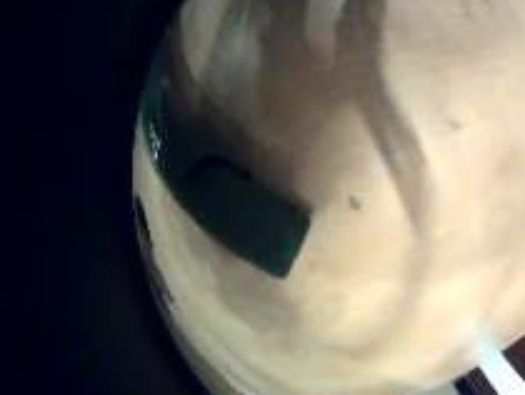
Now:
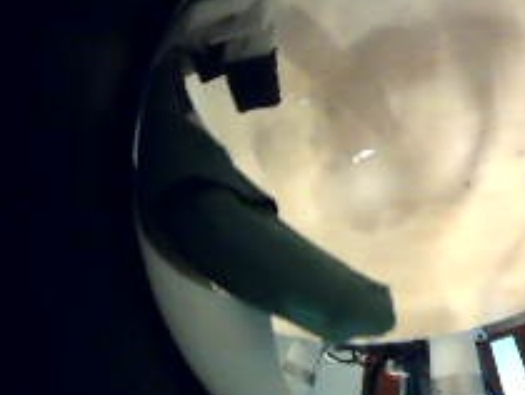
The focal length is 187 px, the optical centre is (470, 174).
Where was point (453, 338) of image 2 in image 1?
out of view
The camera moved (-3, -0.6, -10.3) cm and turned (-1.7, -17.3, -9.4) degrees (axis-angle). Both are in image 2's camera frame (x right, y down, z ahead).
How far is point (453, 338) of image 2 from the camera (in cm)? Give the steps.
Match in image 1: out of view, so can't triangulate
Depth ≈ 29.2 cm
